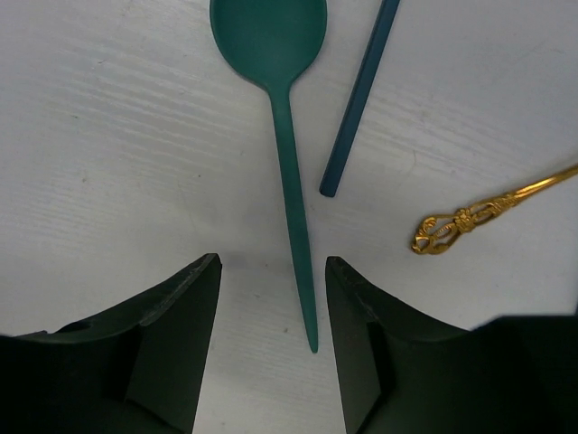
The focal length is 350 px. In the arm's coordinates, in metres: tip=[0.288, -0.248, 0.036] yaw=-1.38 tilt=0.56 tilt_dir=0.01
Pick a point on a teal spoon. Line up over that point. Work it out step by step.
Teal spoon: at (269, 40)
Spot straight below the gripper: (270, 247)
Error right in the picture ≈ 0.001 m
Error up in the picture ≈ 0.085 m
Picture right, in the arm's axes = (cos(yaw), sin(yaw)) = (cos(-1.38), sin(-1.38)) = (0.190, -0.982)
Picture up, in the arm's axes = (-sin(yaw), cos(yaw)) = (0.982, 0.190)
Move = error right × picture right + error up × picture up = 0.001 × (0.190, -0.982) + 0.085 × (0.982, 0.190) = (0.084, 0.015) m
Goal = tip + move = (0.288, -0.248) + (0.084, 0.015) = (0.372, -0.233) m
Length of the move = √(0.084² + 0.015²) = 0.085 m
Lined up to begin with (within 0.02 m)? 0.085 ≥ 0.02, so no
